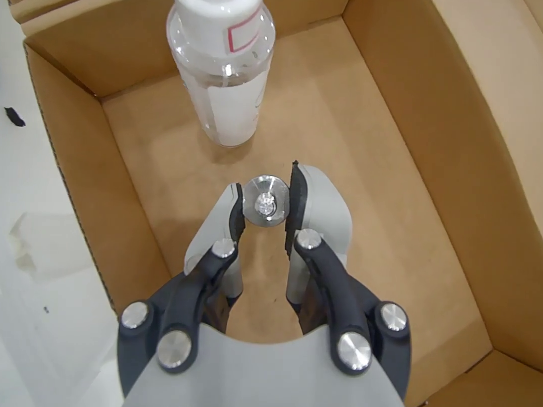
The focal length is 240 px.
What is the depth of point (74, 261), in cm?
15.7
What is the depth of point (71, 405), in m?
0.145
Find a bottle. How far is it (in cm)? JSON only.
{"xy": [219, 22], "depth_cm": 6.7}
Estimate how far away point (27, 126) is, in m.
0.161
